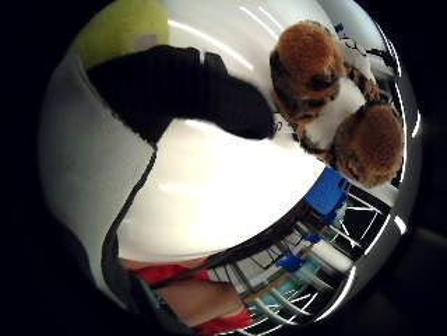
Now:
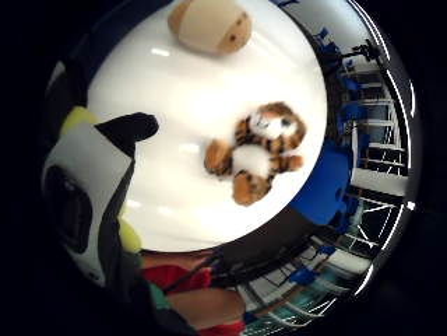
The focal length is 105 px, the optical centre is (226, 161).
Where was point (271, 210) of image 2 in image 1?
[304, 192]
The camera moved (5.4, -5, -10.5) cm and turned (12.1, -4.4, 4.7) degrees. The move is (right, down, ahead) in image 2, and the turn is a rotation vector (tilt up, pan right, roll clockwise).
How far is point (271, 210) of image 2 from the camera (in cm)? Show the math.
Match in image 1: (304, 192)
Lens distortion: too large to triangulate
Depth by eye ≈ 25.2 cm
